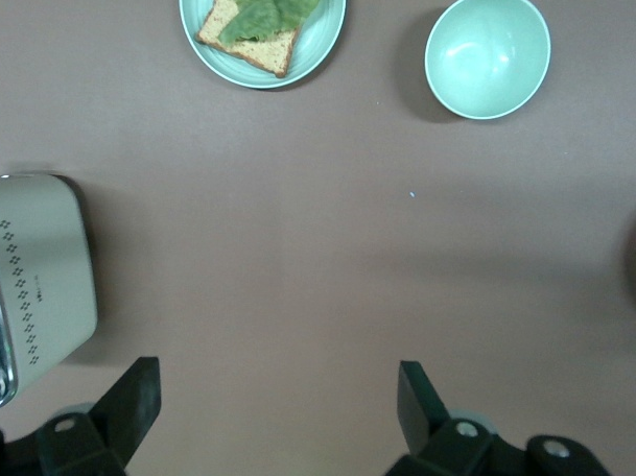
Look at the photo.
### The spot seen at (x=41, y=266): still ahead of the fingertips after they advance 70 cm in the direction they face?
No

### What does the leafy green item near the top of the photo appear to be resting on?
A slice of bread

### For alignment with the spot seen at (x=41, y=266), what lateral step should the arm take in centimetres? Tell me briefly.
29.8 cm to the left, approximately.

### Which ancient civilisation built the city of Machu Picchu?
The Inca civilisation

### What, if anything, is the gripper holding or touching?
The gripper does not appear to be holding or touching anything.

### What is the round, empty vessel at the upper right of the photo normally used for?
Holding or serving food

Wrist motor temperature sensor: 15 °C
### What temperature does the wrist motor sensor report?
The wrist motor sensor reports a temperature of 15 °C.

